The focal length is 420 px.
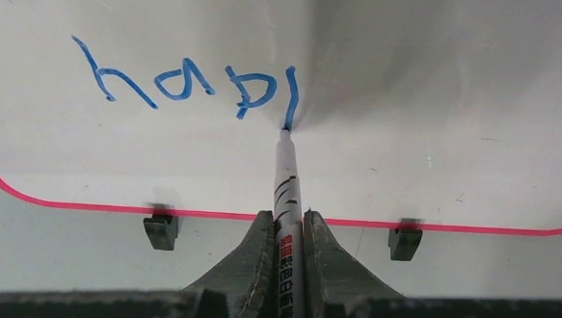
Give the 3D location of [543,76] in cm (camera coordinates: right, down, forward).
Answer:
(9.8, -3.1, 15.2)

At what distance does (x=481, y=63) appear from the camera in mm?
150

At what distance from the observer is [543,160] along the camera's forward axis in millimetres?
190

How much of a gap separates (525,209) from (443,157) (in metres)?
0.072

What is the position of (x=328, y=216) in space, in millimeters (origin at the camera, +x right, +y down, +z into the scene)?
(29, 35, 248)

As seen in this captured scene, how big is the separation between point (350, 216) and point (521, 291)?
0.141m

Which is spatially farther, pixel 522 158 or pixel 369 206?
pixel 369 206

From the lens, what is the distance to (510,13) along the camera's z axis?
133 millimetres

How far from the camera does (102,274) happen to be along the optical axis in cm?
28.8

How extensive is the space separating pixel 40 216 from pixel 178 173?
5.16 inches

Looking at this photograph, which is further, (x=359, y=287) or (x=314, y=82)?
(x=314, y=82)

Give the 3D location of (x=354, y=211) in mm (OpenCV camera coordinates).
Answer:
(43, 31, 241)

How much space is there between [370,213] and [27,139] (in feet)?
0.612

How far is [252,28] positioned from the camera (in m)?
0.147

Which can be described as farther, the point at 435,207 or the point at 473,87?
the point at 435,207

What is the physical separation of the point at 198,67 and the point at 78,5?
45 mm

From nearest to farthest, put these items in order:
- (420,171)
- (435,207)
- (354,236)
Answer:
1. (420,171)
2. (435,207)
3. (354,236)

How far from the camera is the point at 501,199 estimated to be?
0.718 ft

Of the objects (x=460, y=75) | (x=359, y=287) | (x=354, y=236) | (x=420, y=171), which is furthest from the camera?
(x=354, y=236)

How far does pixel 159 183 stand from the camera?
9.20 inches

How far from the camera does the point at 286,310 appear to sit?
9.3cm

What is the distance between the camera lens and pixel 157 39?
0.507 ft

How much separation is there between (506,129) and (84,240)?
0.267 meters
